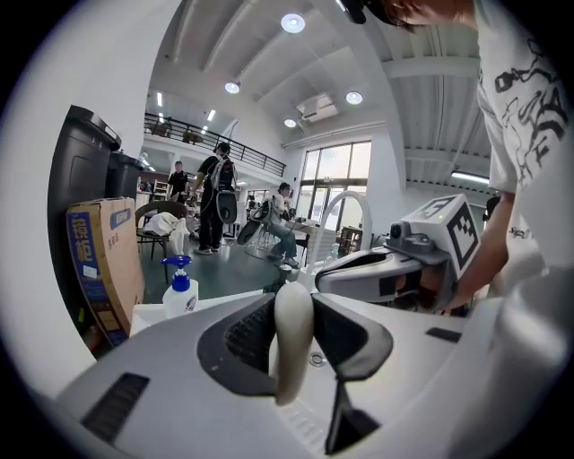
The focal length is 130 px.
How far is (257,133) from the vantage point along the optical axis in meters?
5.170

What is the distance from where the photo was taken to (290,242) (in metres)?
2.111

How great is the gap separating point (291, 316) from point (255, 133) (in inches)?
265.33

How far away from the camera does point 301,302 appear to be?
0.272ft

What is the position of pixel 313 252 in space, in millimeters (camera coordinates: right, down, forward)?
(72, 75, 416)

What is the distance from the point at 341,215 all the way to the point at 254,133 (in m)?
5.054

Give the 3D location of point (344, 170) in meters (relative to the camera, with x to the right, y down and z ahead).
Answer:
(2.071, -2.201, 4.750)

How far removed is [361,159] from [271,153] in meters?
4.042

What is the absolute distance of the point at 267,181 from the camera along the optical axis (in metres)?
6.366

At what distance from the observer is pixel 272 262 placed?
205.2cm

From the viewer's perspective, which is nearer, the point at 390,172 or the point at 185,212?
the point at 185,212

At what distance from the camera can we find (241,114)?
4.393m

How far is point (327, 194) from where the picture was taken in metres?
5.303

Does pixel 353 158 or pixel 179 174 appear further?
pixel 353 158

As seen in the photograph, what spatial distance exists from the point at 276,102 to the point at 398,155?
5.144m

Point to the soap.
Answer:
(292, 333)

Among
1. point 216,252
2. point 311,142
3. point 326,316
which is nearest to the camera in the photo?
point 326,316

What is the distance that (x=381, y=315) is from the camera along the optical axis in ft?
0.166
